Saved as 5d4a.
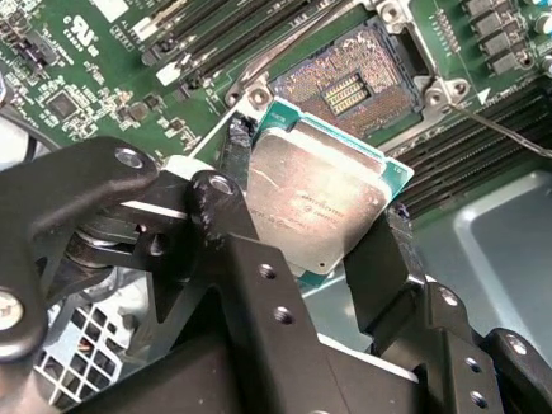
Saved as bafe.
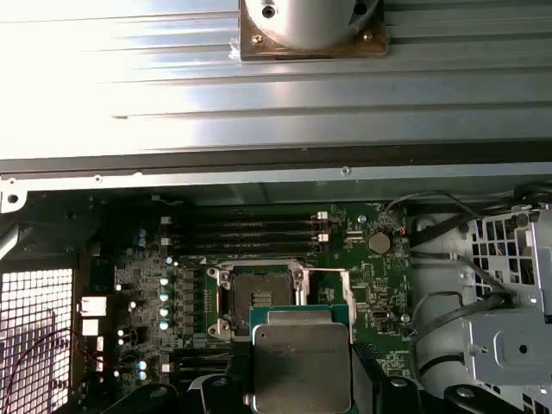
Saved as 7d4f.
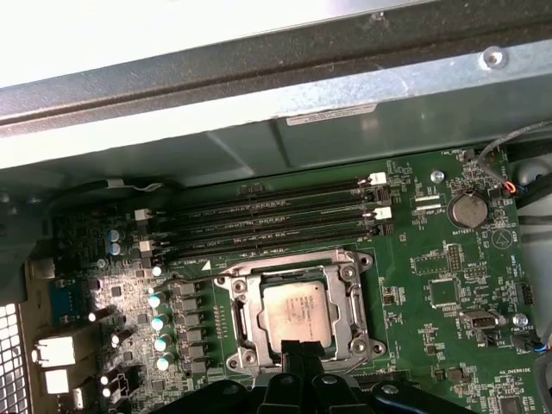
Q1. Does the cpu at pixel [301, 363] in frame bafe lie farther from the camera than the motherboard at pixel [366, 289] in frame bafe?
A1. no

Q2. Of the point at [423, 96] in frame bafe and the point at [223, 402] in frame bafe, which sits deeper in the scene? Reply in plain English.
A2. The point at [423, 96] in frame bafe is deeper.

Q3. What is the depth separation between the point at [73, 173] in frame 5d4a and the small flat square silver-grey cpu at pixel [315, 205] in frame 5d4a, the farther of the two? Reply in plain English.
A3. 50 millimetres, approximately.

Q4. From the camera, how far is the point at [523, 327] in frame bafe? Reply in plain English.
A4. Somewhere near 236 millimetres.

